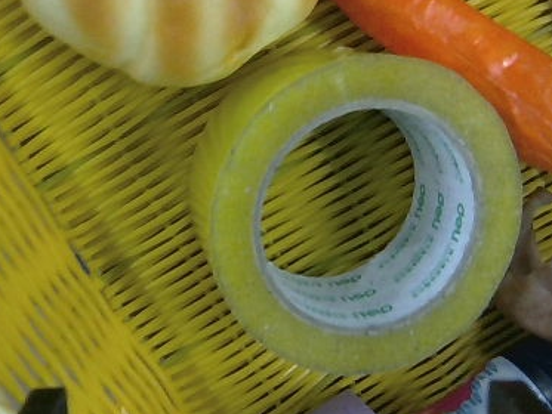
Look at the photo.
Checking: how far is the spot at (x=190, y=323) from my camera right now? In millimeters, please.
I'd say 286 millimeters.
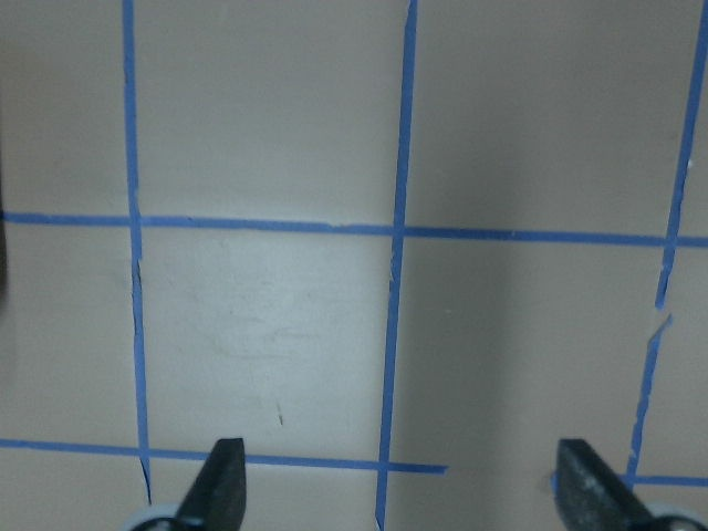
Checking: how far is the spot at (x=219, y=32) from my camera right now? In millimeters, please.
I'd say 425 millimeters.
